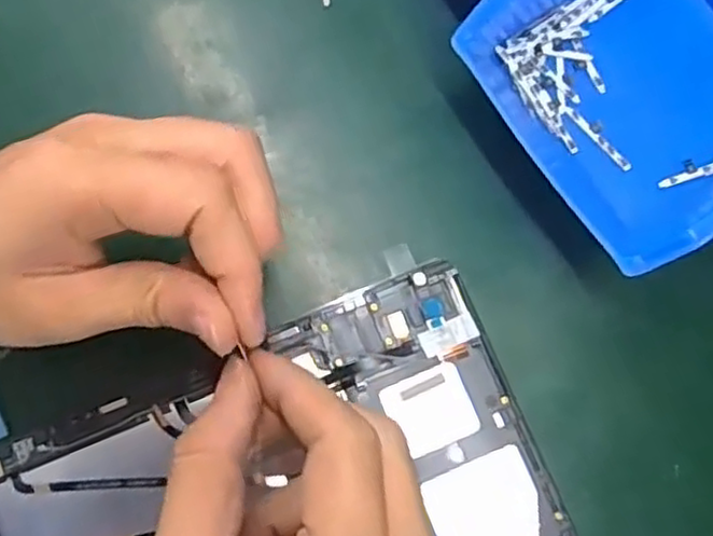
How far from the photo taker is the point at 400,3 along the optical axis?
13.08 inches

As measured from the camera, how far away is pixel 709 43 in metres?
0.338

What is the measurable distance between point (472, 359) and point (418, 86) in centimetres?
12.9

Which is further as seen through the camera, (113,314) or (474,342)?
(474,342)

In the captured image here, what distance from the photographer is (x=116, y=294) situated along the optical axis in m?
0.213

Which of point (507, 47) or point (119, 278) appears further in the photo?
point (507, 47)

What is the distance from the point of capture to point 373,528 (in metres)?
0.173

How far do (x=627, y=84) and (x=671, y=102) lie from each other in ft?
0.072

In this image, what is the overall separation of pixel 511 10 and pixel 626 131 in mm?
77

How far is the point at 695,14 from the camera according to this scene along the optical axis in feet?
1.113

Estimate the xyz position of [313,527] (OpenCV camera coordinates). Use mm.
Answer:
(-11, 62, 177)

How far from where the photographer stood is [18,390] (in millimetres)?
301

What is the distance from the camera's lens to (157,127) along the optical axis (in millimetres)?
214

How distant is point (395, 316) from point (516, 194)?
0.087 m

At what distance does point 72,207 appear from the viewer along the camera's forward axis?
0.640 ft

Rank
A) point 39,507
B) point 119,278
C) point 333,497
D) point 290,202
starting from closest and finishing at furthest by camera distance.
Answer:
point 333,497 → point 119,278 → point 39,507 → point 290,202

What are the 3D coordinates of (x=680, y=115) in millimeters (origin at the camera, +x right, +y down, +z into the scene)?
(149, -71, 334)

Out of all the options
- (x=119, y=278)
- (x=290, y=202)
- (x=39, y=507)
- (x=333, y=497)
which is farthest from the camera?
(x=290, y=202)

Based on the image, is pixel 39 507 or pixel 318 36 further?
pixel 318 36

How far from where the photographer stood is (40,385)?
0.993ft

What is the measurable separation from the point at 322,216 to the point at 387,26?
96 mm

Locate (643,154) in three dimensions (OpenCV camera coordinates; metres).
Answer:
(0.130, -0.052, 0.329)

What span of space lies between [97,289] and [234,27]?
0.165m
